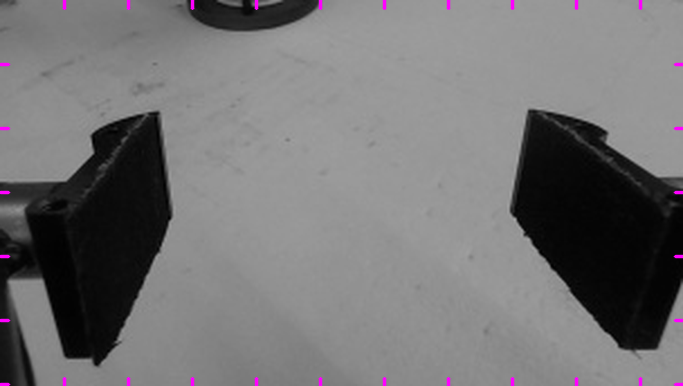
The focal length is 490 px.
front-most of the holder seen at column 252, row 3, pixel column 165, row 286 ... Pixel column 165, row 286.
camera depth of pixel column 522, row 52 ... 32.4 cm.
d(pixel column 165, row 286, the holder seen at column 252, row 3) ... 22.9 cm.
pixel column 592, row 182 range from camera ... 8.9 cm.
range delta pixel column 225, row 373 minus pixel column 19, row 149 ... -8.1 cm.
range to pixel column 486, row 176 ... 24.3 cm.
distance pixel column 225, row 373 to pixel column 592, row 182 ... 13.6 cm.
